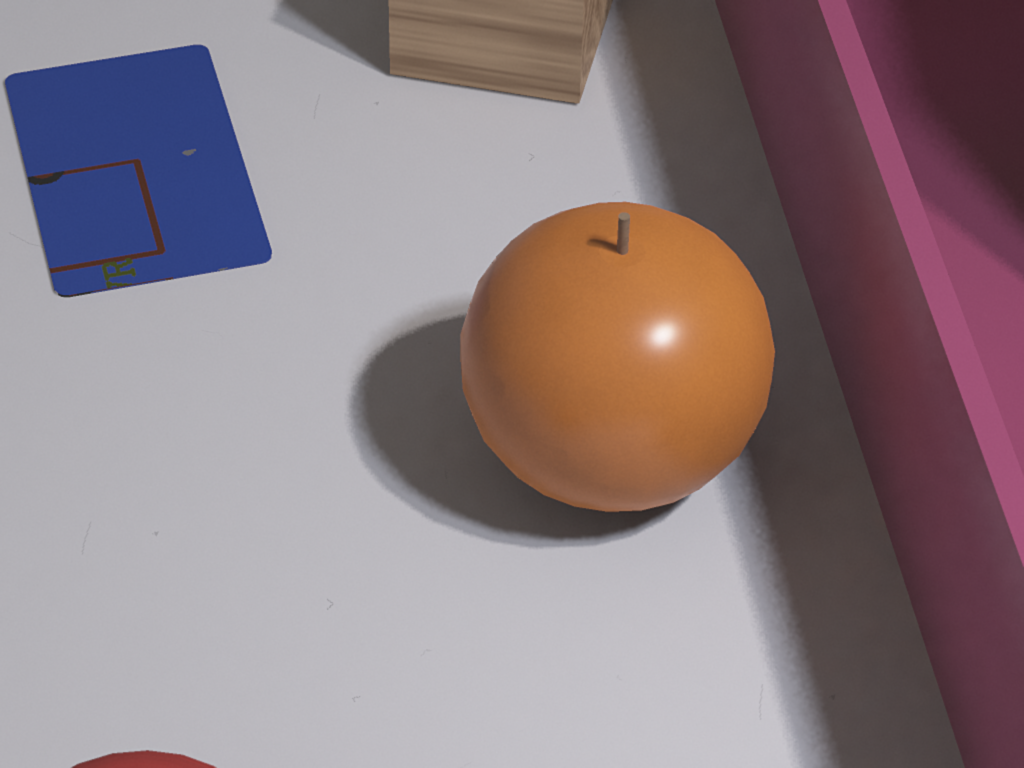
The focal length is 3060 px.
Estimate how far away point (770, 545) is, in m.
0.690
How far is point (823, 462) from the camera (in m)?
0.708
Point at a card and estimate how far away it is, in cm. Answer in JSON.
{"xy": [135, 171], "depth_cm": 77.3}
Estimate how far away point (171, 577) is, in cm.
68.1
